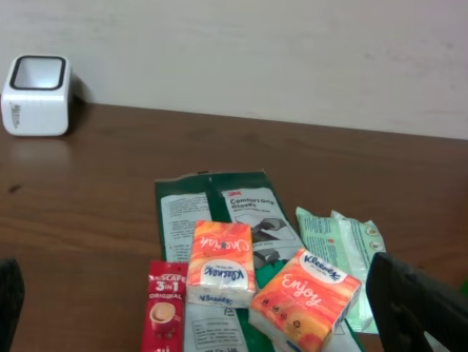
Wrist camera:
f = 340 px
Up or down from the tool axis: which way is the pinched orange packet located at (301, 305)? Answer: down
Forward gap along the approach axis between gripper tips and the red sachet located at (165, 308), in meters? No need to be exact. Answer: 0.11 m
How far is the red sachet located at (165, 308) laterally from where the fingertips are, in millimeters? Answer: 18 mm to the left
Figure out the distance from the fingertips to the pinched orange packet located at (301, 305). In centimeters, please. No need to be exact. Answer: 18 cm
